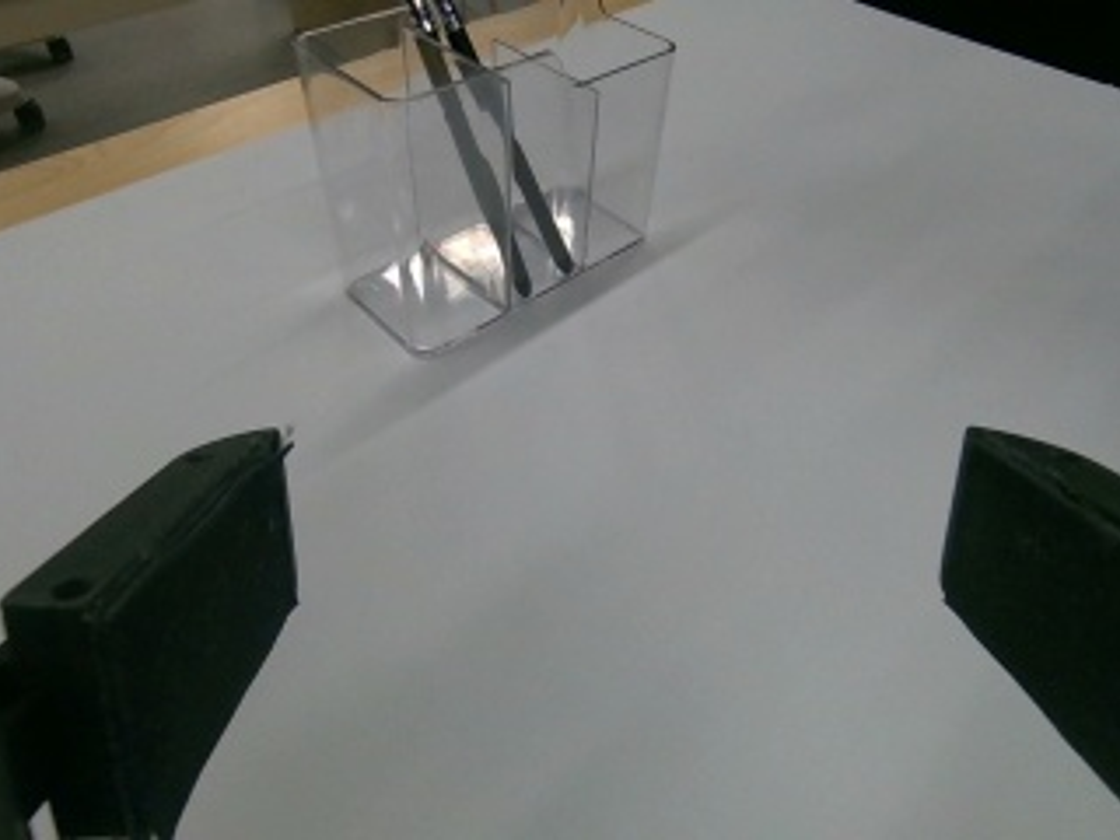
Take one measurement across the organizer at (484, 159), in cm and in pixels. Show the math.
Real size ~ 13.1 cm
Opposite edges: (328, 197), (658, 131)
Size in the image = sqrt((658 - 328)**2 + (197 - 131)**2) = 337 px
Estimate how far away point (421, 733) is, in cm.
19.6
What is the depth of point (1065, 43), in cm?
61.1
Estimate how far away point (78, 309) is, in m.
0.305
